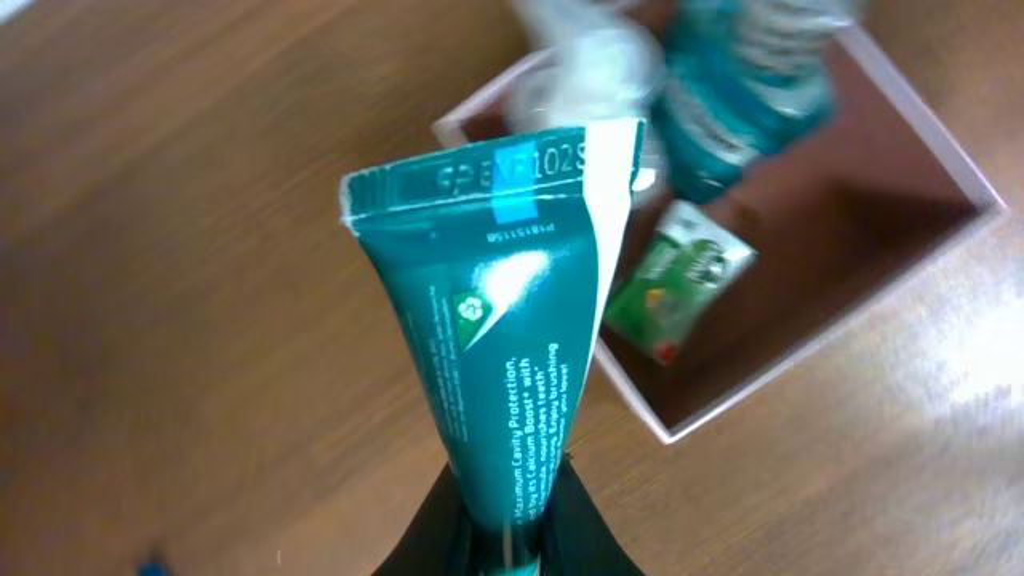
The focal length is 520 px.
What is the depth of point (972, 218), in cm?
24.6
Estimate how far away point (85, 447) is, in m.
0.353
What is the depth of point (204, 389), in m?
0.350
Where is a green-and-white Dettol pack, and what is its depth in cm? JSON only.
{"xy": [698, 258], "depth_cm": 30.5}
